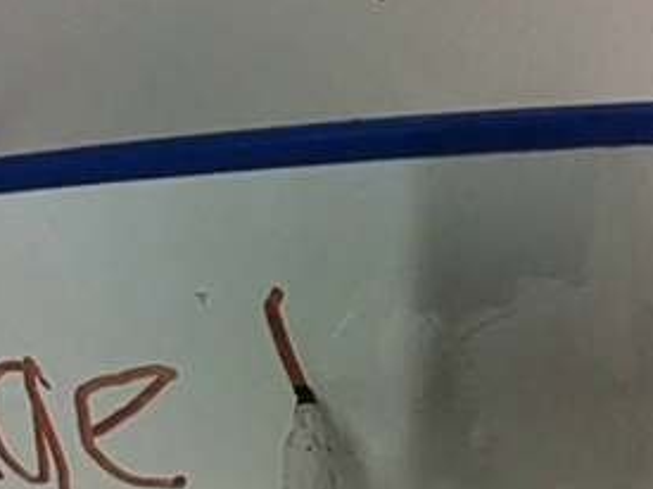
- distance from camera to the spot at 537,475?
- The spot at 537,475 has a depth from the camera of 14.4cm.
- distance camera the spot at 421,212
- In camera coordinates, the spot at 421,212 has a depth of 12.4cm.
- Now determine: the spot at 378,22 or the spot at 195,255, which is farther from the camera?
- Between the spot at 378,22 and the spot at 195,255, the one lying at greater depth is the spot at 378,22.
